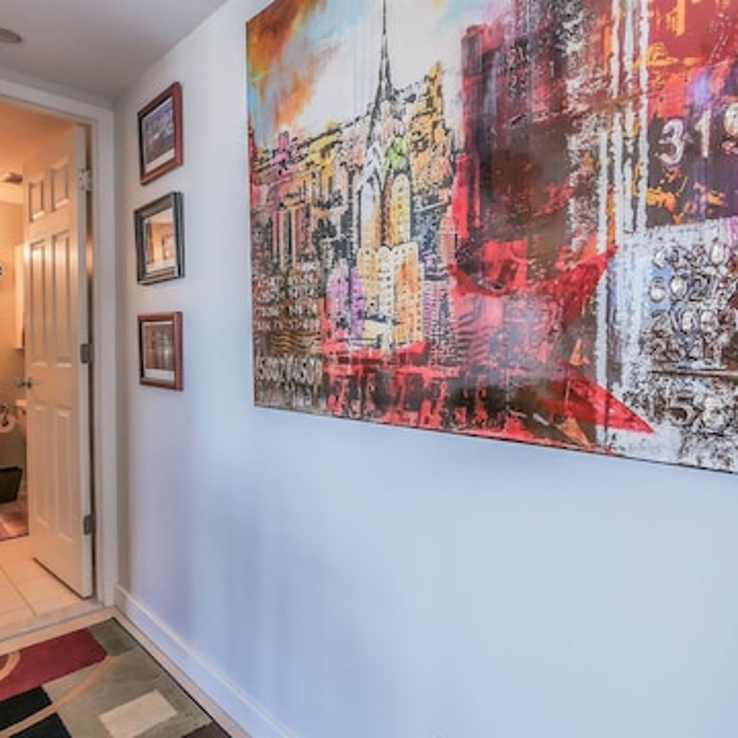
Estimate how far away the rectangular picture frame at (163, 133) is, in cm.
216.6
